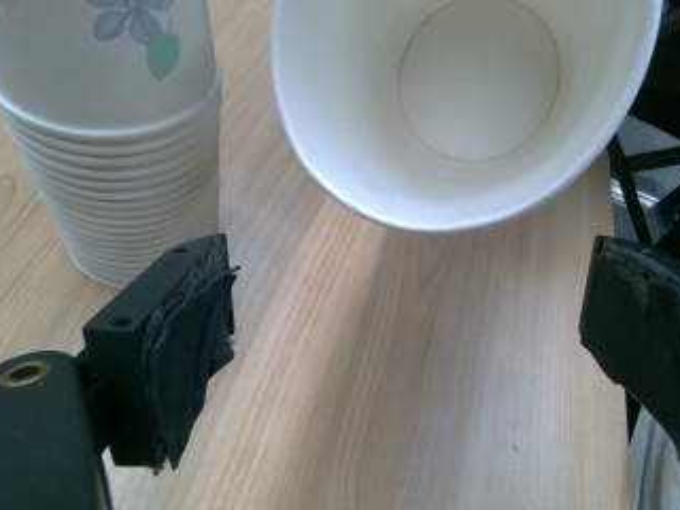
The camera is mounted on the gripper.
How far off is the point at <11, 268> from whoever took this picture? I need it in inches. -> 8.5
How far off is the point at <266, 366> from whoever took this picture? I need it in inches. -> 8.5
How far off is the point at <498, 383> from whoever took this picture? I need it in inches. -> 9.3
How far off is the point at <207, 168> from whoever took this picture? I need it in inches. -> 7.5
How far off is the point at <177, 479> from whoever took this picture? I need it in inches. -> 7.3
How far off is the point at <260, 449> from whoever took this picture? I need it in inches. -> 7.8
